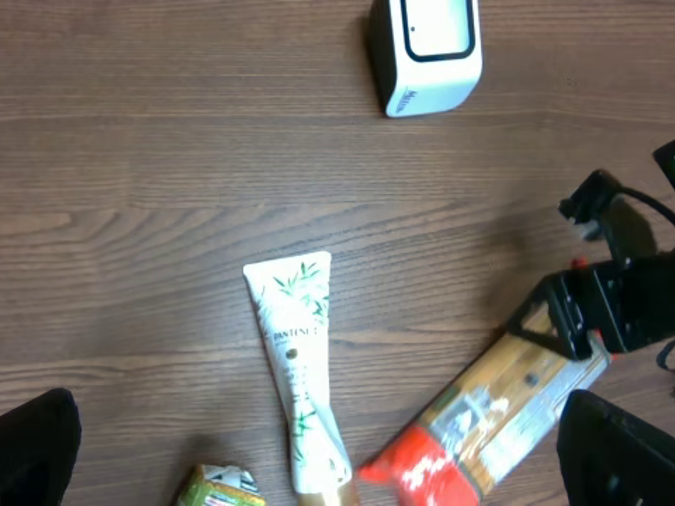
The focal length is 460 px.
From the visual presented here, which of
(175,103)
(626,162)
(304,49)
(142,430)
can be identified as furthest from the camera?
(626,162)

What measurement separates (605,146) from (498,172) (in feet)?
0.48

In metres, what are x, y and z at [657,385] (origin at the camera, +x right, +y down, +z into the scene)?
(0.329, 0.137, 0.485)

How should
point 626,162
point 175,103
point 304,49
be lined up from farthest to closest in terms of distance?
point 626,162
point 304,49
point 175,103

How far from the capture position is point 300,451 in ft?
1.14

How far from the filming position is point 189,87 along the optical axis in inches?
16.54

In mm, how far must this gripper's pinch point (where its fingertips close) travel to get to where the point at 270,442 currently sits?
314

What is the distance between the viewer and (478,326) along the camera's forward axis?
1.468 feet

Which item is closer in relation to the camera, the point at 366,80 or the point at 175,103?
the point at 175,103

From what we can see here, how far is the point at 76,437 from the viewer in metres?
0.09

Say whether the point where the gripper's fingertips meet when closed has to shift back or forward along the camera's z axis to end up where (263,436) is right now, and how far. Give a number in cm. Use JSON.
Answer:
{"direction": "forward", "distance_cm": 28.3}

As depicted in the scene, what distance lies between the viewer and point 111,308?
367 mm

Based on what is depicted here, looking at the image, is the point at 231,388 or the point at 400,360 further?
the point at 400,360

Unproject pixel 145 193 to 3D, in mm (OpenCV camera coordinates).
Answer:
(-169, -52, 392)

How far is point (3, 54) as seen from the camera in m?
0.38

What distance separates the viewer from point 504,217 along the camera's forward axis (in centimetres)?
47.8

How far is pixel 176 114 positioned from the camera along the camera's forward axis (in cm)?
41.2

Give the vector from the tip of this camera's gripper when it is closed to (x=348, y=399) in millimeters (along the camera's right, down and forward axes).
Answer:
(15, 95, 307)

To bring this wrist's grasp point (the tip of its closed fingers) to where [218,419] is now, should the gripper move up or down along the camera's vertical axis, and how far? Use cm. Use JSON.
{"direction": "down", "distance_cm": 10.4}

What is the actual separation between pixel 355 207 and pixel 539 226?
0.20m

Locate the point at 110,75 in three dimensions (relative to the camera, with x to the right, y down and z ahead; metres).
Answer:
(-0.207, -0.162, 0.404)

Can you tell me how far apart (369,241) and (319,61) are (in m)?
0.19

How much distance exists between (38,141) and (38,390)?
20.8 centimetres

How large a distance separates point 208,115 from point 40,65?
0.15 m

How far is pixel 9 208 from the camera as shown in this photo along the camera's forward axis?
0.36 meters

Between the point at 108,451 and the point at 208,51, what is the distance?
0.36 metres
